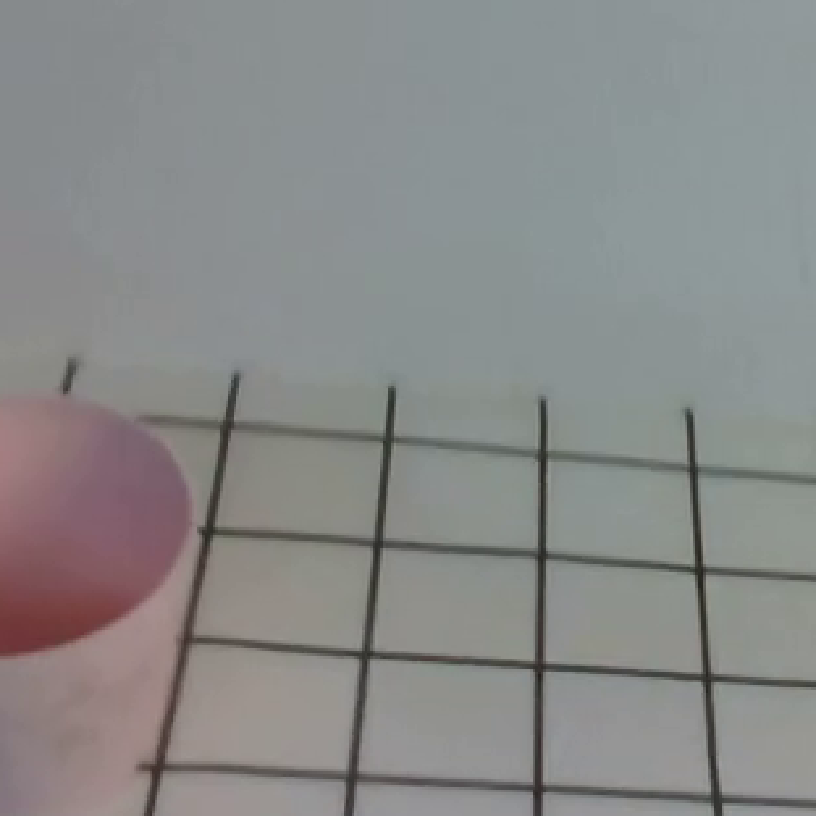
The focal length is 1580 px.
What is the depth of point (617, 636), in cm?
48.0
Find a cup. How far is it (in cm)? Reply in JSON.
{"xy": [1, 541], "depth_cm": 41.3}
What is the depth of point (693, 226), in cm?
48.9
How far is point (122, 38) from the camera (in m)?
0.426
